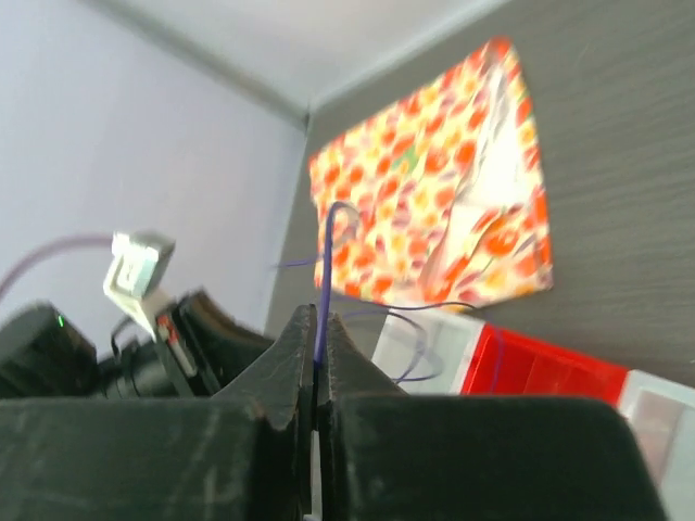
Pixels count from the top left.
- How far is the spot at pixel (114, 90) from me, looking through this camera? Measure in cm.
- ~79.9cm
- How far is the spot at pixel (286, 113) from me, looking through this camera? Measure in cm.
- ~102.0cm
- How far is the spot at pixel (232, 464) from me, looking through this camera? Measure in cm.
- ~3.3cm
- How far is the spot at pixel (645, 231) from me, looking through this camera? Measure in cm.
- ~41.5cm
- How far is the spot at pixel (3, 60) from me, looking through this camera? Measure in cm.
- ~69.5cm
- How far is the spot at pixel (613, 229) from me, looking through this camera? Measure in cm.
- ~43.7cm
